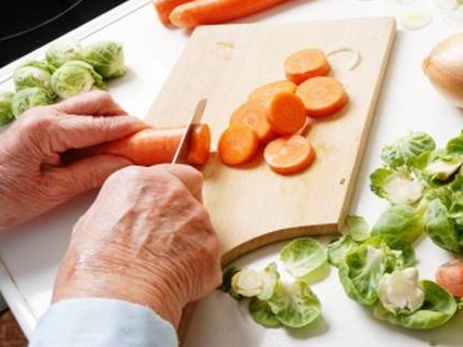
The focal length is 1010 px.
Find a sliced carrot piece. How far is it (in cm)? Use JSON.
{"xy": [462, 277], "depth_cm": 68.0}
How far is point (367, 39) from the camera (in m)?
0.904
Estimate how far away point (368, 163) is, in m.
0.803
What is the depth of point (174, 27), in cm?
103.4
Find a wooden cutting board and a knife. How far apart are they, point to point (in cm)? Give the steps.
Wooden cutting board: at (333, 137), depth ≈ 81.5 cm
Knife: at (188, 133), depth ≈ 79.9 cm
Offset in the image plane ≈ 11.5 cm
Depth offset = 81.5 - 79.9 = 1.6 cm
Straight-line distance = √(offset in the image plane² + depth offset²) = √(11.5² + 1.6²) = 11.6 cm
